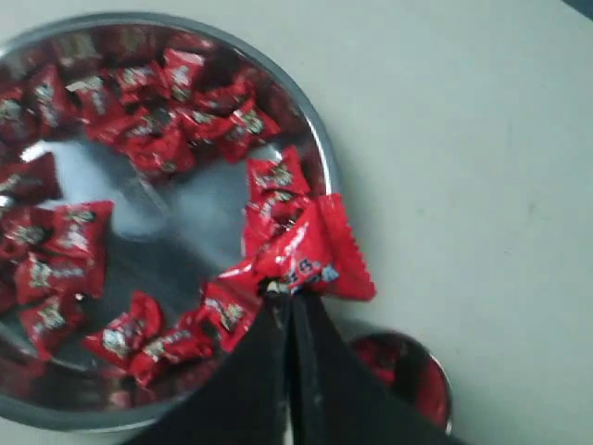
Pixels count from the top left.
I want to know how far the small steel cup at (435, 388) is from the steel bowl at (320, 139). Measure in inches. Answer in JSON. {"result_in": 5.7}
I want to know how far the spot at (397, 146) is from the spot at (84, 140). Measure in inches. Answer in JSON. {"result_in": 7.9}
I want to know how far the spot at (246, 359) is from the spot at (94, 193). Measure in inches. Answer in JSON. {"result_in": 8.8}
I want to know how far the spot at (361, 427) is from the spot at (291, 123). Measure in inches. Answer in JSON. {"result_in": 9.1}
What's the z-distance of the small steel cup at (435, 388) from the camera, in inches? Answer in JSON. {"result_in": 8.3}
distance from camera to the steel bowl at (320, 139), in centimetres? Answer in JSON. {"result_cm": 26.8}
